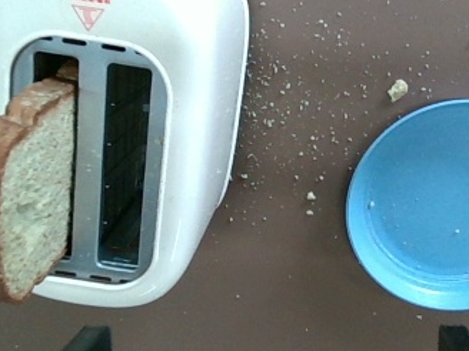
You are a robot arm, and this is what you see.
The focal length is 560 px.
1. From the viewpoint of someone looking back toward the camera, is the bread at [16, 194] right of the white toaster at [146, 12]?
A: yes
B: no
A
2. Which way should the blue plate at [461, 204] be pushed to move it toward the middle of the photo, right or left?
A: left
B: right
A
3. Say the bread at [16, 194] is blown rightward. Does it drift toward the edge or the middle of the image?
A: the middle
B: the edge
A
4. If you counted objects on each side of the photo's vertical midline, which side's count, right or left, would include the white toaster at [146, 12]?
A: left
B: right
A
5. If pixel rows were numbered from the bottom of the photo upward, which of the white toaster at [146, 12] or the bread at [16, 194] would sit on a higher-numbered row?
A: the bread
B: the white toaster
B
